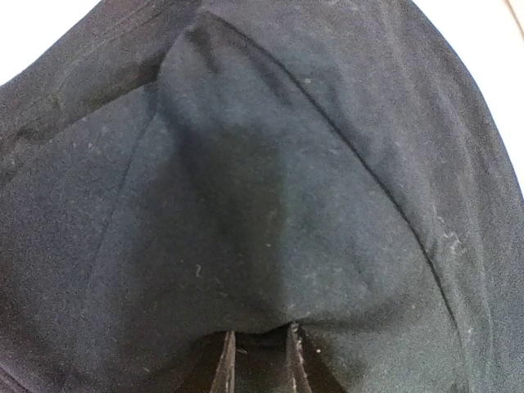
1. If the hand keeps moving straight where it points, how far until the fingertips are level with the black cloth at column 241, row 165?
approx. 32mm
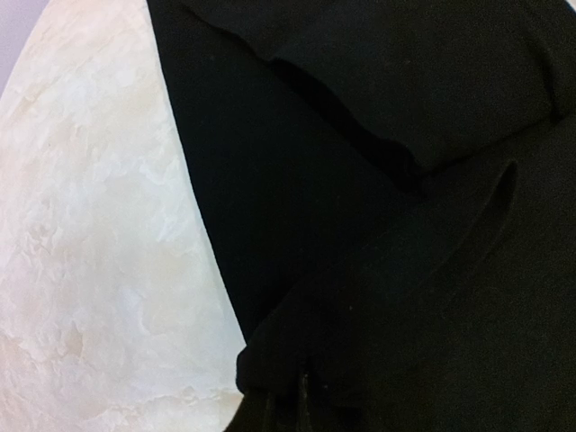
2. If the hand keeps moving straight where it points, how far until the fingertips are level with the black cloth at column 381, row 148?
approx. 57mm
